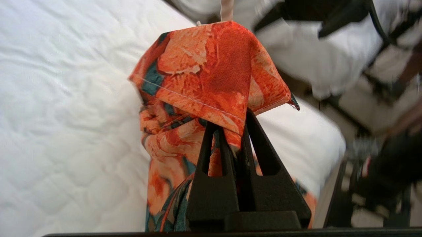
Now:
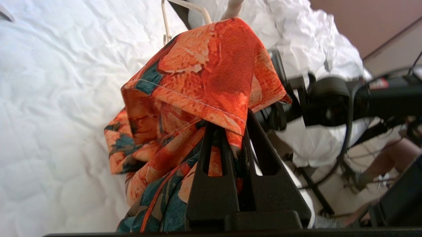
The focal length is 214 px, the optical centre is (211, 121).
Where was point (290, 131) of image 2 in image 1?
[302, 65]
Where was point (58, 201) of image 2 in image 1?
[88, 204]
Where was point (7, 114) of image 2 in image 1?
[15, 143]
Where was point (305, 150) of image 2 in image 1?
[323, 78]
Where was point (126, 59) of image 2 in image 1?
[102, 52]
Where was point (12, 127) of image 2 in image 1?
[24, 153]
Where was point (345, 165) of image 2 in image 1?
[374, 80]
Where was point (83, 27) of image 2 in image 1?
[50, 35]
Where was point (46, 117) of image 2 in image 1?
[49, 134]
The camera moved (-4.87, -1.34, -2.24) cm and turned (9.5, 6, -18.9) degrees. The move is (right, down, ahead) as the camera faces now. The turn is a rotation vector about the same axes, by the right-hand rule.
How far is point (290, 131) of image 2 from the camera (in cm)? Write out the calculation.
Match in image 1: (302, 65)
Lens distortion: small
Corrected for the turn = (302, 65) rotated by (-9.5, -6, 18.9) degrees = (282, 129)
Disparity in x = 282 − 290 = -8 px, too small to triangulate
Depth by eye ≈ 111.4 cm
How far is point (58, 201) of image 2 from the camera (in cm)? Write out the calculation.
Match in image 1: (88, 204)
Lens distortion: small
Corrected for the turn = (88, 204) rotated by (-9.5, -6, 18.9) degrees = (16, 199)
Disparity in x = 16 − 58 = -42 px
Pixels from centre = 16 − 211 = -195 px
Depth = (focal length × move right − pixels from centre × move ahead) ÷ disparity = (214 × (-4.87) − (-195) × (-2.24)) ÷ (-42) = (-1042.18 − 436.8) ÷ (-42) = -1478.98 ÷ (-42) = 35.2 cm
